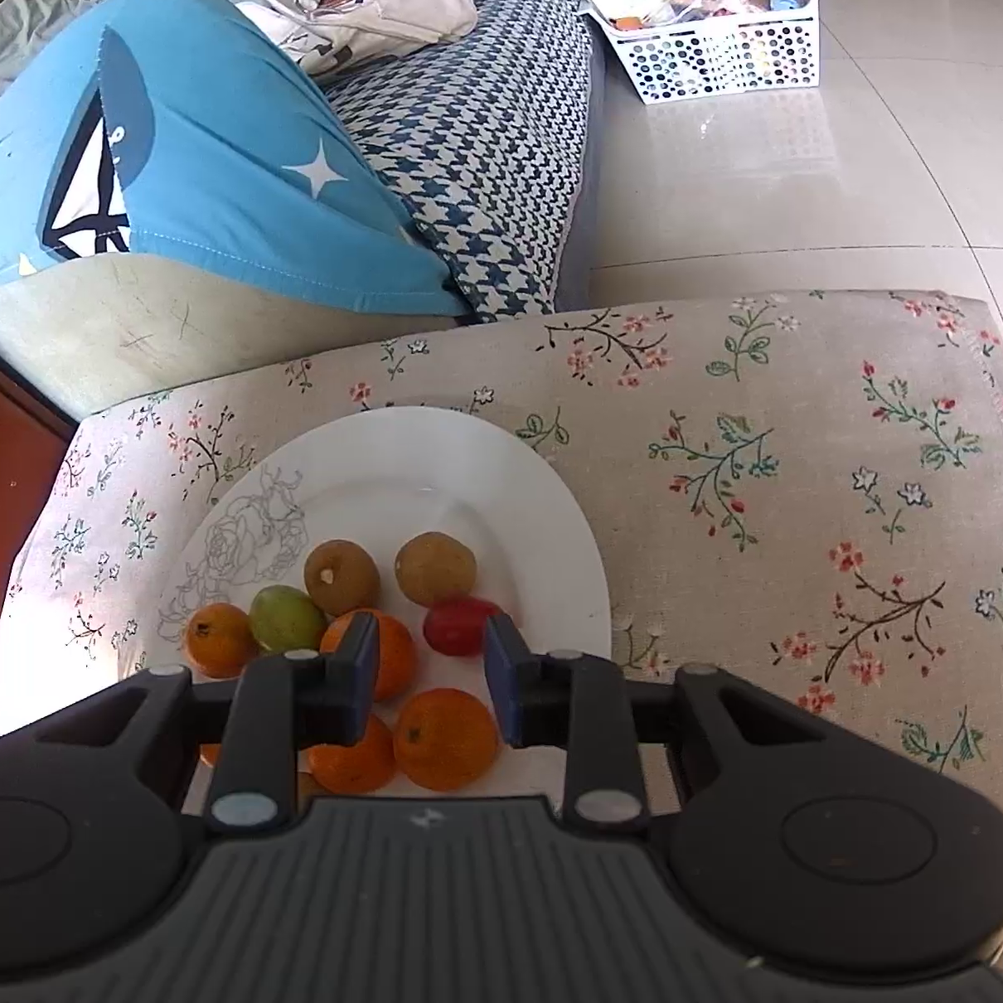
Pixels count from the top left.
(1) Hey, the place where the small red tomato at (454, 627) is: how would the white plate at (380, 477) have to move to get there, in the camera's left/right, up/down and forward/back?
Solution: Right: 27 mm, down: 48 mm, back: 64 mm.
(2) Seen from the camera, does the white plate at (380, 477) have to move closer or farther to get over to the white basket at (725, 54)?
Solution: Farther.
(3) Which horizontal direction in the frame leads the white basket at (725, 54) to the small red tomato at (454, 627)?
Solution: Left.
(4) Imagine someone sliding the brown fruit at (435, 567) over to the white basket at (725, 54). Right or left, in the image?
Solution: Right.
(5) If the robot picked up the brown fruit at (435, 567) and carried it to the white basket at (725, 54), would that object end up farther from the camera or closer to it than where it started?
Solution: Farther.
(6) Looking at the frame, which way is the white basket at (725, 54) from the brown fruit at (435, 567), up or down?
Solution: Up.
